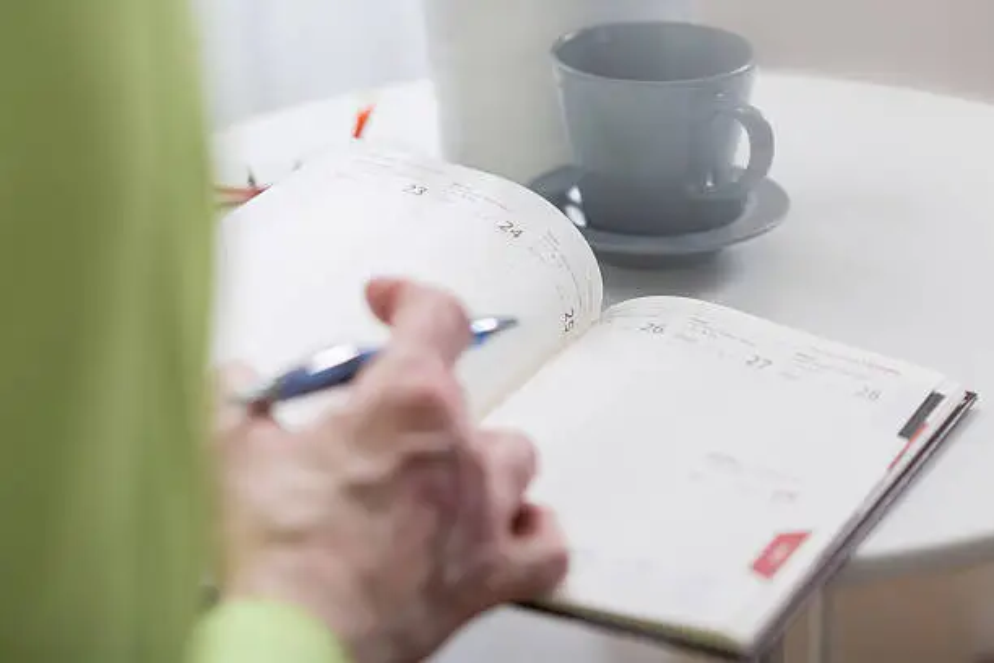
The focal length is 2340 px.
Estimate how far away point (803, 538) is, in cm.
90.3
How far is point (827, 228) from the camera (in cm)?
121.4
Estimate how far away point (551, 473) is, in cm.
94.8
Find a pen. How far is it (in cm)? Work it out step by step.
Position in the image: (345, 366)
Edge pixels: (237, 398), (517, 320)
Size in pixels = sqrt((517 - 237)**2 + (398 - 320)**2) = 291 px
Actual size ~ 12.0 cm
Distance = focal length * actual size / size in pixels = 2340 * 12.0 / 291 = 96.5 cm
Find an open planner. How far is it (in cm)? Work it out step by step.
Position in the image: (605, 392)
Edge pixels: (241, 210), (864, 528)
Size in pixels = sqrt((864 - 241)**2 + (528 - 210)**2) = 699 px
Actual size ~ 29.9 cm
Distance = focal length * actual size / size in pixels = 2340 * 29.9 / 699 = 100.1 cm
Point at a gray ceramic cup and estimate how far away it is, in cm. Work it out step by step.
Position in the image: (661, 125)
Edge pixels: (609, 25), (713, 228)
Size in pixels = sqrt((713 - 609)**2 + (228 - 25)**2) = 228 px
Actual size ~ 11.4 cm
Distance = focal length * actual size / size in pixels = 2340 * 11.4 / 228 = 117.0 cm
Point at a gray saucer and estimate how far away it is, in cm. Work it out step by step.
Position in the image: (663, 247)
Edge pixels: (530, 186), (777, 225)
Size in pixels = sqrt((777 - 530)**2 + (225 - 186)**2) = 250 px
Actual size ~ 12.4 cm
Distance = focal length * actual size / size in pixels = 2340 * 12.4 / 250 = 116.1 cm
